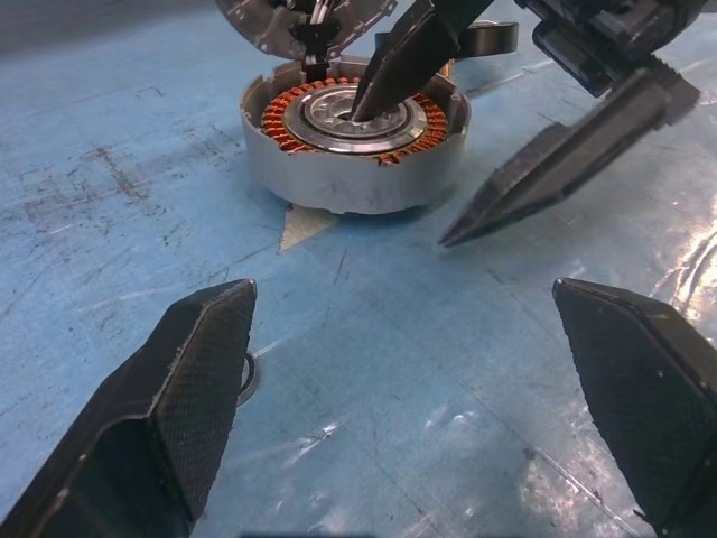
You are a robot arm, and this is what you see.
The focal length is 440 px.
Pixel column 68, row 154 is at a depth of 219 millimeters.
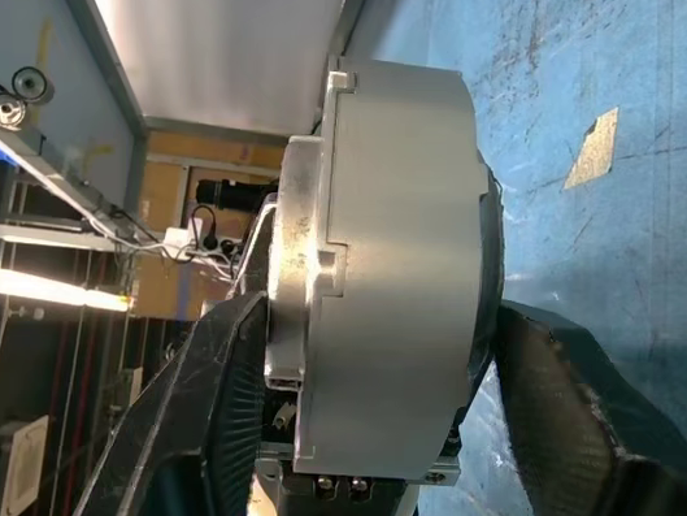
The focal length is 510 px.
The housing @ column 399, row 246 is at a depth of 84 millimeters.
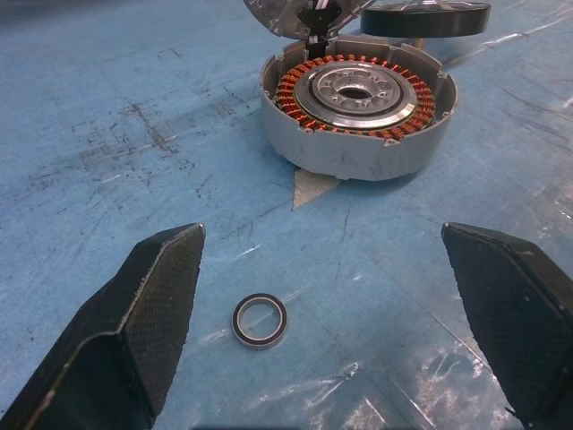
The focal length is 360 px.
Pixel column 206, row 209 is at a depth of 162 millimeters.
